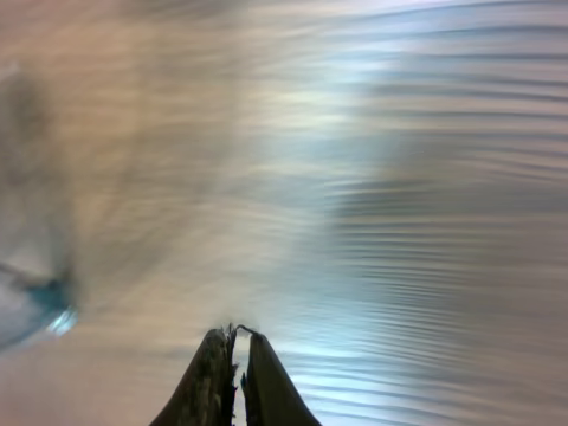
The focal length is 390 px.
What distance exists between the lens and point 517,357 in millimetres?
180

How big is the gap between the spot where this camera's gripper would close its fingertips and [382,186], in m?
0.105

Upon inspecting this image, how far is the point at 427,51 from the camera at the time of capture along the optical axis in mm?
155

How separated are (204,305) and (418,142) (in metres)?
0.138

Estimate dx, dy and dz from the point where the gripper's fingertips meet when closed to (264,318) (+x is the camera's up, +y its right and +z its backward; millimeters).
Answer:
(-22, -1, -111)

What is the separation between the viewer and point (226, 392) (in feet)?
0.211

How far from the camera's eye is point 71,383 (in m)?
0.259

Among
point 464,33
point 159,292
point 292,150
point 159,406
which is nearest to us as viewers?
point 464,33

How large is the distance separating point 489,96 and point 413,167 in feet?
0.123

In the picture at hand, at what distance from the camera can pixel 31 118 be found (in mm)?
206

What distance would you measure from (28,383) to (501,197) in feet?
1.080

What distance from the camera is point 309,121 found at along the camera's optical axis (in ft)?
0.564

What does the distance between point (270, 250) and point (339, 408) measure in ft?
0.313

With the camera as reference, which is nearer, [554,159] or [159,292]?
[554,159]

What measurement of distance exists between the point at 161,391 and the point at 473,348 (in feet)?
0.594

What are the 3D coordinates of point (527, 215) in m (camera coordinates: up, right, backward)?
(-0.001, 0.097, -0.163)

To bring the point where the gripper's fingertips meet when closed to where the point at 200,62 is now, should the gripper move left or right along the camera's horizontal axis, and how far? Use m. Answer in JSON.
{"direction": "left", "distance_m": 0.029}

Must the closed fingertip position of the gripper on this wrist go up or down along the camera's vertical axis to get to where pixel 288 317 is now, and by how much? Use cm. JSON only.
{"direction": "down", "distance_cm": 2.0}

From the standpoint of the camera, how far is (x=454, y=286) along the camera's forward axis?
0.177 meters

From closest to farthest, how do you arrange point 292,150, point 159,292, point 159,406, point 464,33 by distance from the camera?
point 464,33
point 292,150
point 159,292
point 159,406

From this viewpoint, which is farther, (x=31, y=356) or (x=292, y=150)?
(x=31, y=356)

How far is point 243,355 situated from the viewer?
21.5cm

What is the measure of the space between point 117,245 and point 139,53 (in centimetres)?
10.6

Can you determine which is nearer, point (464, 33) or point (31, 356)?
point (464, 33)

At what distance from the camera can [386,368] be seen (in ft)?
0.645

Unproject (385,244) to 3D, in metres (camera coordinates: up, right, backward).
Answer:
(-0.014, 0.045, -0.179)

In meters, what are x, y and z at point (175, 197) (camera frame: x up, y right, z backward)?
(0.008, -0.057, -0.198)
